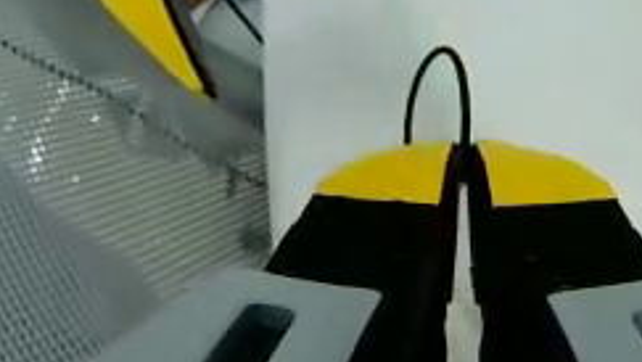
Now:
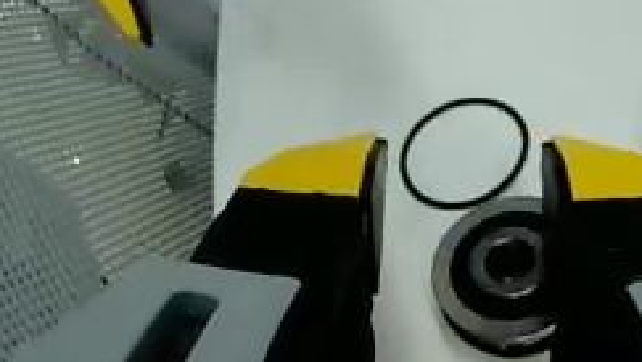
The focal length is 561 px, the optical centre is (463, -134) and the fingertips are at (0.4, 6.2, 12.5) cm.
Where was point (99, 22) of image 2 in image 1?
[155, 93]
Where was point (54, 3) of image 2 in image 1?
[108, 84]
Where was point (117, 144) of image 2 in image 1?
[188, 214]
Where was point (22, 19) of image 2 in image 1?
[79, 103]
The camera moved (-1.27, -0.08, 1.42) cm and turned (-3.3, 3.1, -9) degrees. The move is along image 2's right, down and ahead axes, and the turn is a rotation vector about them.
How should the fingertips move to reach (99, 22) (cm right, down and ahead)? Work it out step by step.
In image 1: (155, 93)
Lens distortion: too large to triangulate
Estimated depth ≈ 21.0 cm
Right of the camera ≈ -16.6 cm
Down from the camera ≈ 7.1 cm
From the fingertips = (right, down, depth) - fingertips = (-16.6, 7.1, 21.0) - (0.4, 6.2, 12.5) = (-17.0, 0.9, 8.5) cm
Is that point where the fingertips would close? no
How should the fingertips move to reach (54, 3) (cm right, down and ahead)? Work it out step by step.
In image 1: (108, 84)
Lens distortion: too large to triangulate
Estimated depth ≈ 19.2 cm
Right of the camera ≈ -17.9 cm
Down from the camera ≈ 6.0 cm
From the fingertips = (right, down, depth) - fingertips = (-17.9, 6.0, 19.2) - (0.4, 6.2, 12.5) = (-18.3, -0.2, 6.7) cm
Is that point where the fingertips would close? no
